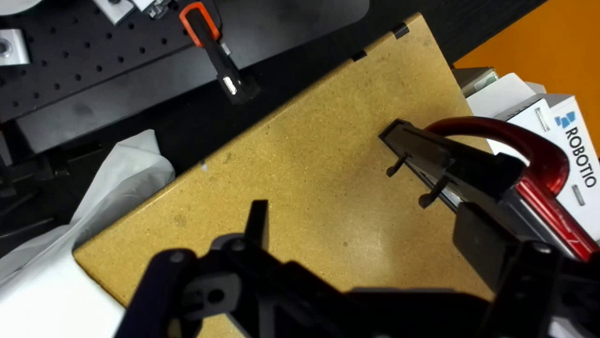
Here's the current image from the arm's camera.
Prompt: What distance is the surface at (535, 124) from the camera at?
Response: 0.785 m

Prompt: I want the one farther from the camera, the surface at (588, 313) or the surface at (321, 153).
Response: the surface at (321, 153)

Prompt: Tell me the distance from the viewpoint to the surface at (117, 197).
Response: 0.822 m

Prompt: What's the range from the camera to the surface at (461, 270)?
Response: 0.556 m

